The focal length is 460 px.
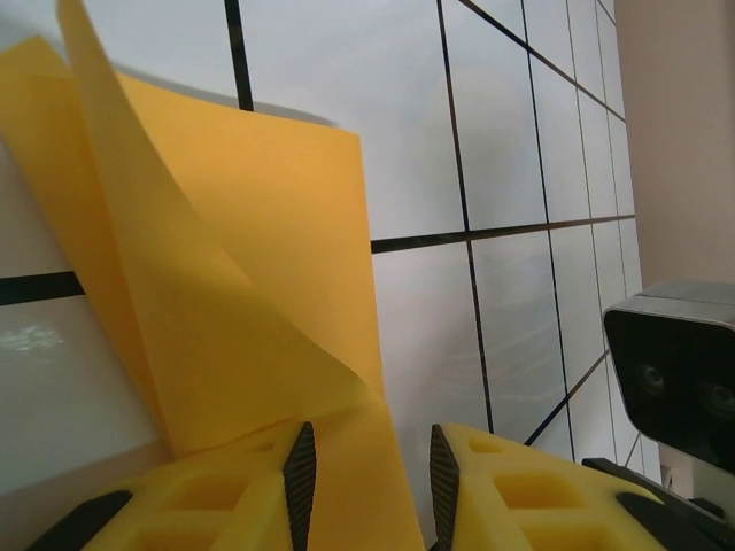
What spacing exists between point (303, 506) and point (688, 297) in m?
0.111

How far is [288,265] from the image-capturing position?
0.338 feet

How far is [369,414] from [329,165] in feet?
0.213

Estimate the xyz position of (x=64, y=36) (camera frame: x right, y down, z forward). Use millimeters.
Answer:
(-49, -39, 73)

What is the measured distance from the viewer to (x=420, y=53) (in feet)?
0.533

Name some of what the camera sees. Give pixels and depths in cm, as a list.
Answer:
- paper (230, 286): 8.6 cm

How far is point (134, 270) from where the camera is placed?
0.249 ft

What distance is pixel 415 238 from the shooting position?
0.152 meters

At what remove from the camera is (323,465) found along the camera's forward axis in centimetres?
10.4

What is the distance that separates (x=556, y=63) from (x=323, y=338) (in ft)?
0.903

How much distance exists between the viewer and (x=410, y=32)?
0.520 ft

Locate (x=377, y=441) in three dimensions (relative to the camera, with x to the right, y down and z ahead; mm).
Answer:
(3, 43, 118)

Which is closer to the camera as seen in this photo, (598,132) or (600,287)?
(600,287)

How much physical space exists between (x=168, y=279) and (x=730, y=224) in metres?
0.584

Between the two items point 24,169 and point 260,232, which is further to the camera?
point 260,232

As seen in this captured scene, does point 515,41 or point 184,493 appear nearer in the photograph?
point 184,493

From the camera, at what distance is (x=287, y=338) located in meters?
0.096

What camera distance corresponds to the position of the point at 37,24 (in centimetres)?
7.2
